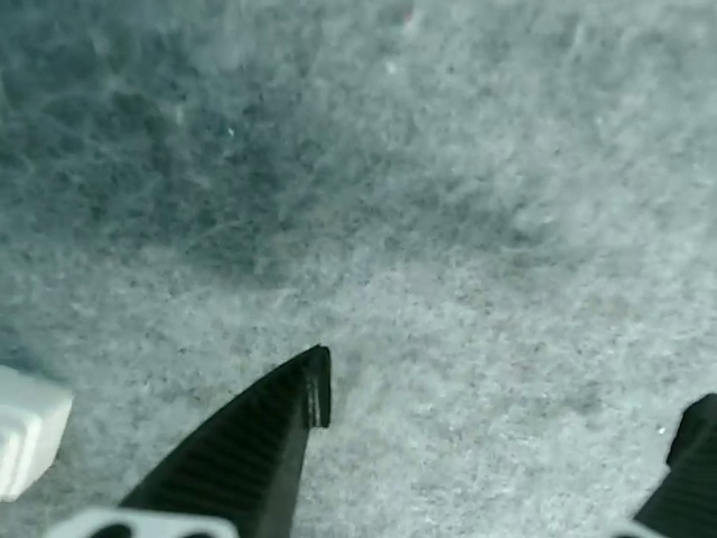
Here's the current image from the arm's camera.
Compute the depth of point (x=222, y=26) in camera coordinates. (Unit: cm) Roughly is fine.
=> Roughly 11 cm from the viewpoint.
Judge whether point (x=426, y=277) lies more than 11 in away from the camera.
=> no
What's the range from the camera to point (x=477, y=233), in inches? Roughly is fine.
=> Close to 5 in.
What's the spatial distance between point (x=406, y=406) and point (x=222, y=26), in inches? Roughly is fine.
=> The distance is about 4 in.
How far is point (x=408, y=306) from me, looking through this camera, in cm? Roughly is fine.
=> Somewhere near 14 cm.
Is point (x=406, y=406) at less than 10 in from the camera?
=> yes
